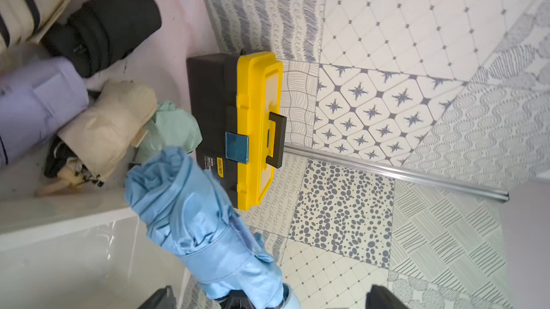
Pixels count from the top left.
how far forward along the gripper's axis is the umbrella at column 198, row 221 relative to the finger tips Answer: 4.8 cm.
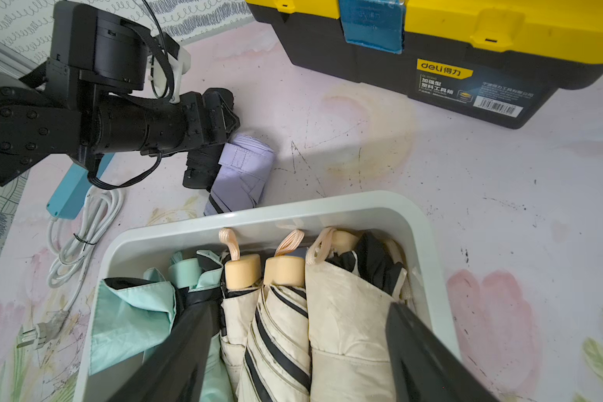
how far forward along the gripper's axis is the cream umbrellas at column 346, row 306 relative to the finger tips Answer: 6.5 cm.
